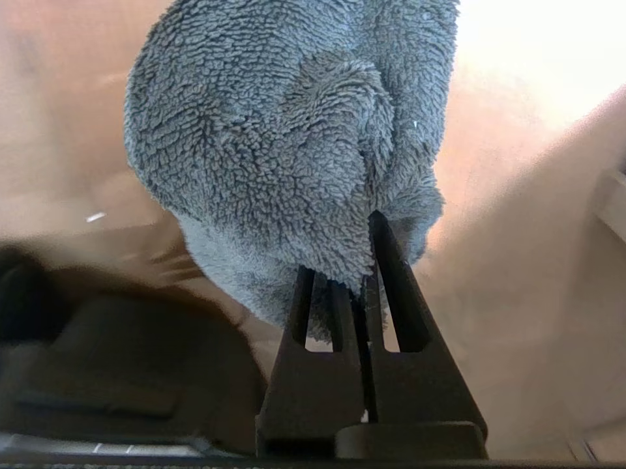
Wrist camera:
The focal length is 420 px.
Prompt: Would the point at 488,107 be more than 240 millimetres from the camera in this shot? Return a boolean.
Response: true

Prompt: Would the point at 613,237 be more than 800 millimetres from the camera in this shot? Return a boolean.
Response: false

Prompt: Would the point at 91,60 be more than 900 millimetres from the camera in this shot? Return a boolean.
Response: false

